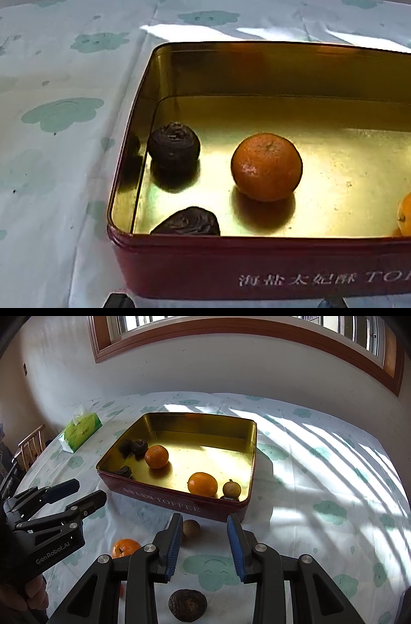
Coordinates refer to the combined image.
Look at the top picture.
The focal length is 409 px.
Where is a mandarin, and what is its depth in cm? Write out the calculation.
Position in the image: (267, 168)
Endpoints: (230, 168), (302, 168)
Apparent size = 302 - 230 = 72 px
Physical size ~ 4.1 cm
Distance = focal length * physical size / apparent size = 409 * 4.1 / 72 = 23.3 cm
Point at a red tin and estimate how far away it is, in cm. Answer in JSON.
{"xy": [329, 271], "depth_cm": 18.3}
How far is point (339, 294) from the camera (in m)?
0.199
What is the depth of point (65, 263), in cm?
21.5
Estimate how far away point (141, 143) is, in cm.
24.7
